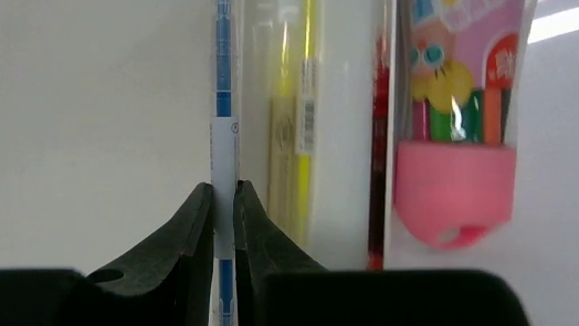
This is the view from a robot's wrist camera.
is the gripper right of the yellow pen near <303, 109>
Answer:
no
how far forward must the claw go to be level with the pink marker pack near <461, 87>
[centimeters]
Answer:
3 cm or so.
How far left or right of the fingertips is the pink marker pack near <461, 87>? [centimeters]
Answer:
Estimate: 8 cm to the right.
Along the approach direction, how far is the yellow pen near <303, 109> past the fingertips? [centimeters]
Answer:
Roughly 7 cm ahead of the tips.
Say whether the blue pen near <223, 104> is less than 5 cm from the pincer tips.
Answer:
yes
